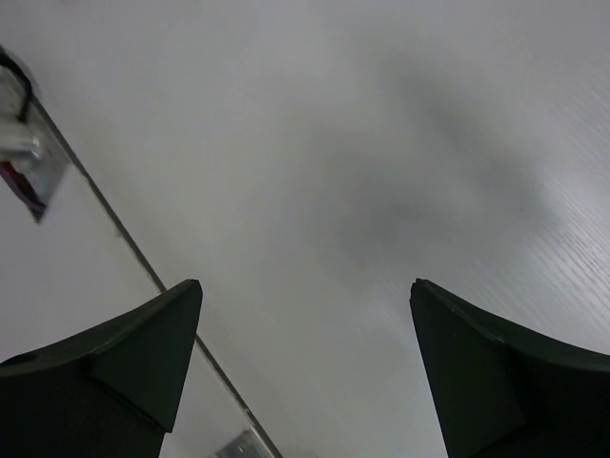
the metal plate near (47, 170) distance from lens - 51.8 cm
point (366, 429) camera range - 35.3 cm
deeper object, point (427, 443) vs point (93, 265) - point (93, 265)
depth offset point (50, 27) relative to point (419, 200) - 18.4 cm
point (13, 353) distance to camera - 63.2 cm
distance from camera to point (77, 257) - 51.6 cm
